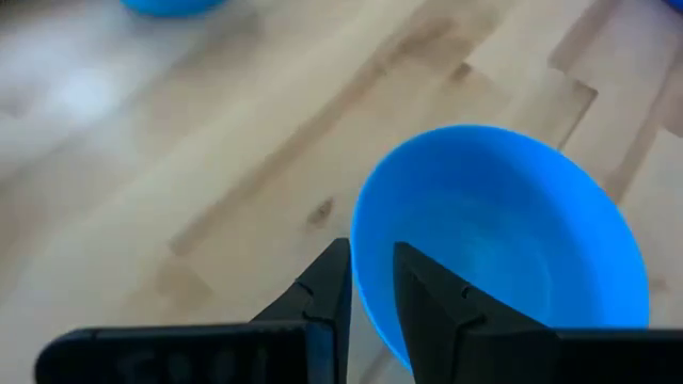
Input: How much distance separates the camera from the spot at (226, 268)? I need it in mm. Just the number.
Output: 173
Input: What's the range from the camera to the spot at (22, 244)? I need it in mm. Just the number.
Output: 172
Input: Compute the depth of the spot at (533, 98) in camera coordinates. I need it in mm. Just the number.
Output: 235
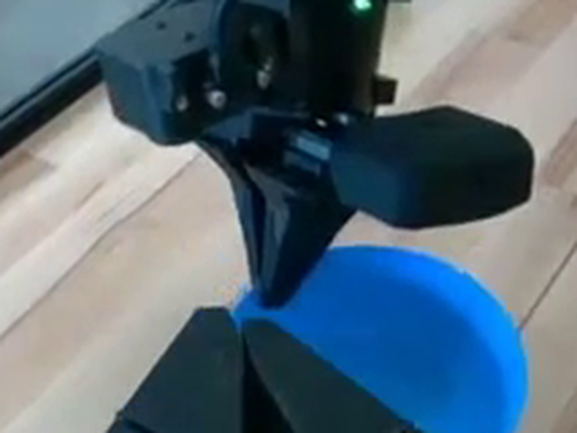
Input: How much distance separates the camera from the spot at (50, 431)? I need it in mm. Just the number.
Output: 408
Input: What's the range from the camera to the spot at (228, 342)? I need it in mm. Just the number.
Output: 96
Input: Compute the depth of the spot at (266, 155) in camera coordinates. I need it in mm. Just the number.
Output: 347
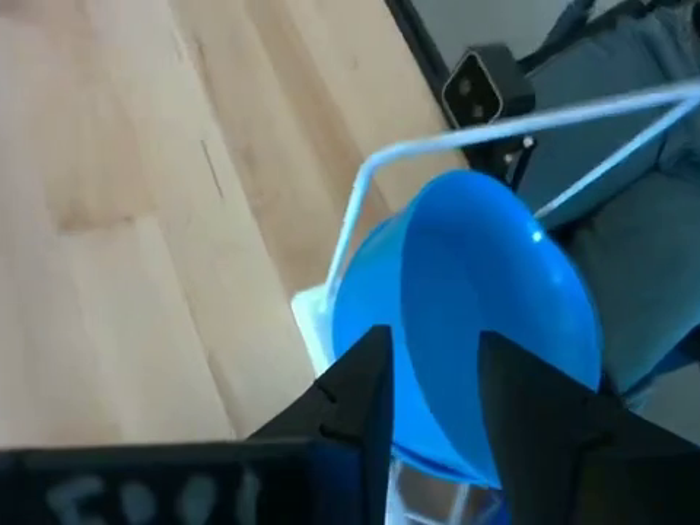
Input: How much distance separates the camera from the spot at (515, 283)? I need it in mm. Just the number.
Output: 221
Input: What's the range from the camera to the spot at (670, 251)? I need it in mm. Just the number.
Output: 542
Input: Compute the depth of the spot at (111, 184) in camera coordinates. I need it in mm. Just the number.
Output: 253
